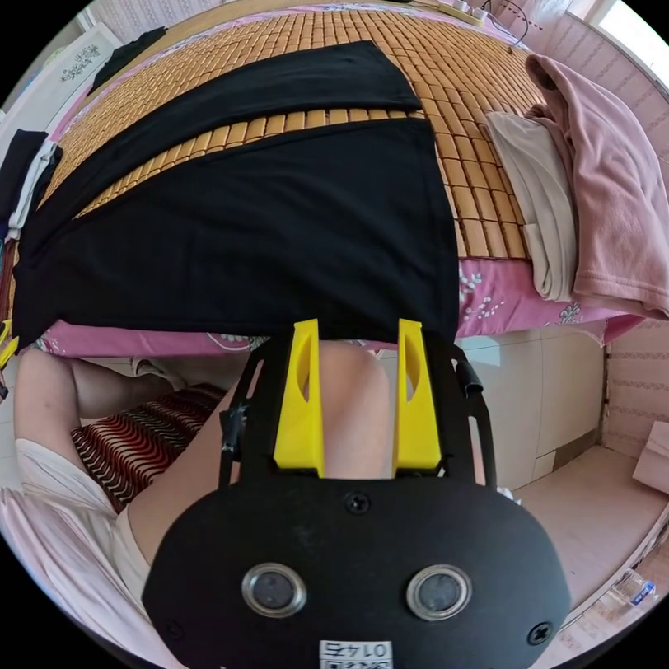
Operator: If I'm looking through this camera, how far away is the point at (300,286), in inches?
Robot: 7.6 in.
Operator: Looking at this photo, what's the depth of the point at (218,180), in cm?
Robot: 19.6 cm.
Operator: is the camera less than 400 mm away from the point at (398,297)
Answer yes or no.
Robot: Yes.
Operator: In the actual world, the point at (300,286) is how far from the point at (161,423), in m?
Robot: 0.479 m.
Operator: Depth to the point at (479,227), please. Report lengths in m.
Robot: 0.180 m.
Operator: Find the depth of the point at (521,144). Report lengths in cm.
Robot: 15.0 cm.
